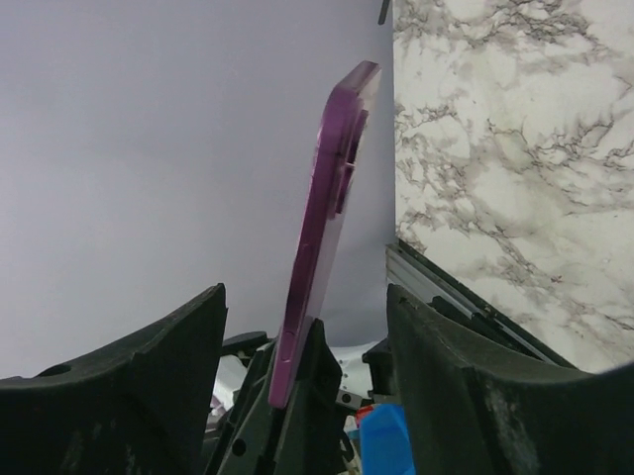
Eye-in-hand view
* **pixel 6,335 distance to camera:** 66 cm
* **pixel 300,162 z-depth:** 68 cm
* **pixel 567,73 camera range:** 32 cm
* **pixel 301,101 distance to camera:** 65 cm
